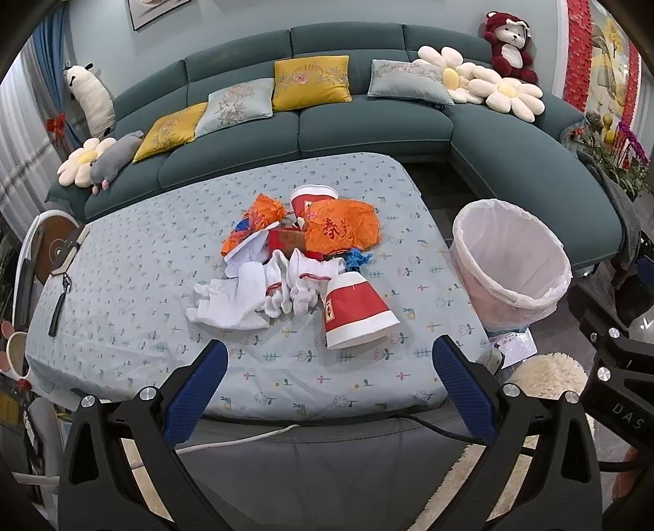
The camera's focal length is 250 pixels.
> gripper aperture needed for the red-and-white paper cup at (357, 316)?
A. 165 mm B. 34 mm C. 75 mm
C
> What's the as-the-crow-flies distance from the red-and-white paper cup at (357, 316) to the light blue patterned cloth at (126, 332)?
A. 1434 mm B. 416 mm C. 224 mm D. 773 mm
B
> Which has the larger distance to the camera, the light blue patterned cloth at (126, 332) or the red-and-white paper cup at (357, 316)?
A. the light blue patterned cloth B. the red-and-white paper cup
A
